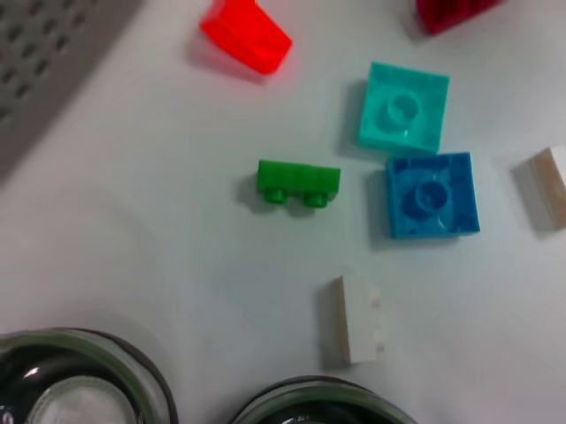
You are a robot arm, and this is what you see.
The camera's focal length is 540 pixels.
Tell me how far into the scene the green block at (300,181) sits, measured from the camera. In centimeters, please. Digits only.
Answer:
20.4
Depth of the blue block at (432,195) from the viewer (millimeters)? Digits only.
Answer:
212
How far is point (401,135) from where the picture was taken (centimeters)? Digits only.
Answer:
21.4
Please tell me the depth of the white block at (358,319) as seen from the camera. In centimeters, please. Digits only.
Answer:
19.6
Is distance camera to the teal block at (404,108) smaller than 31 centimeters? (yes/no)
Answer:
yes
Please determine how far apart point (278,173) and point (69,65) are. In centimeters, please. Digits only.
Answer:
8.5
